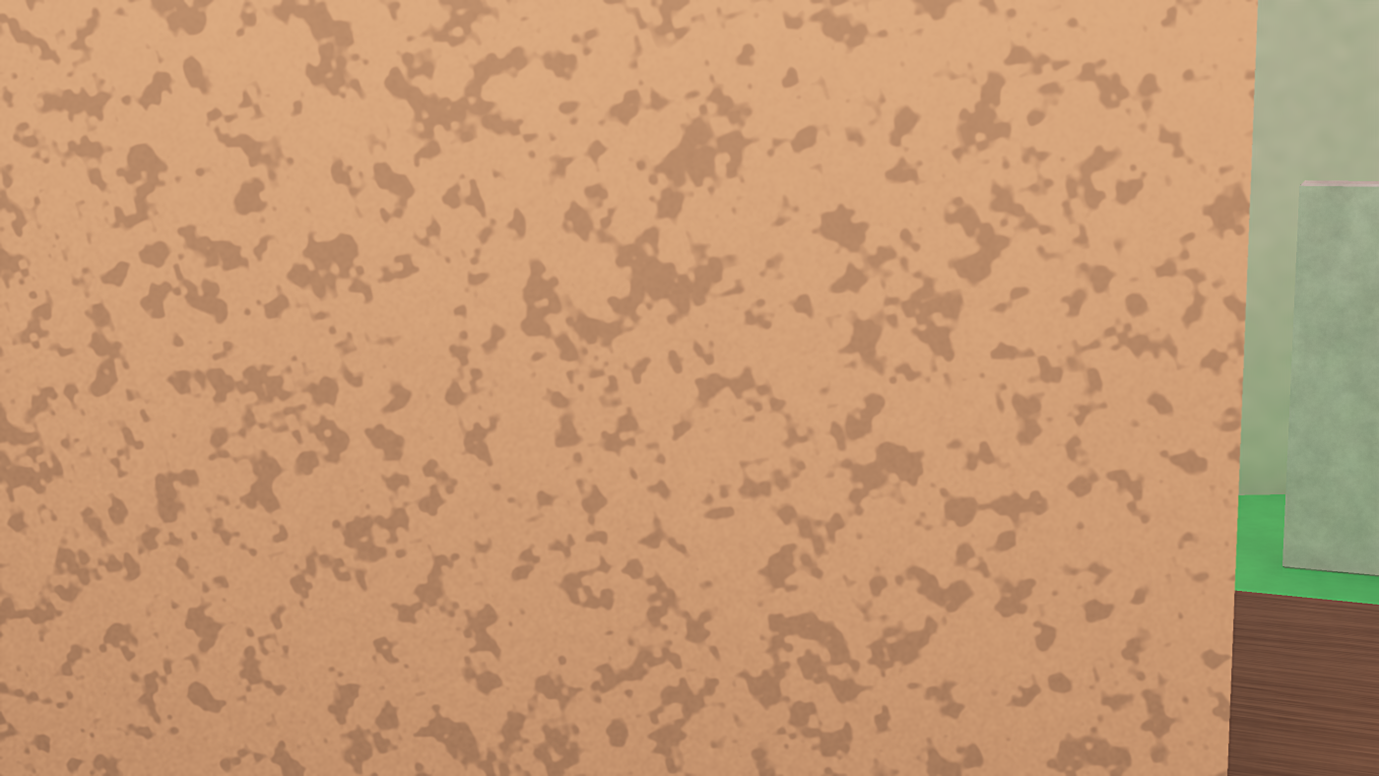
1. Is the spot at (x=1340, y=100) more remote from the camera than the spot at (x=865, y=579)? Answer yes or no.
yes
2. Is the spot at (x=1041, y=565) more remote from the camera than the spot at (x=9, y=711)? Answer yes or no.
no
3. the depth at the spot at (x=337, y=638)? A rough figure will do. Write numbers in words.
seventeen centimetres
4. depth of the spot at (x=1154, y=774)
A rough figure will do. Write numbers in words.
sixteen centimetres
